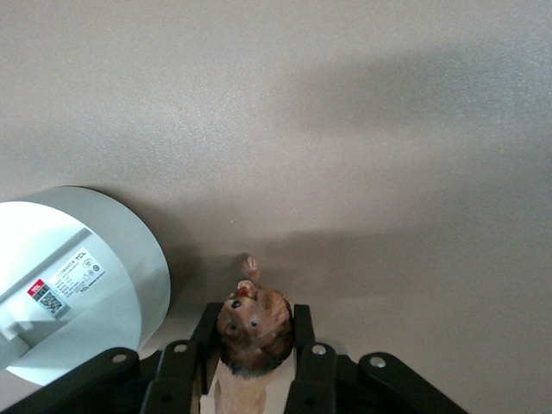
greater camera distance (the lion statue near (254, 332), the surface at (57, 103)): surface at (57, 103)
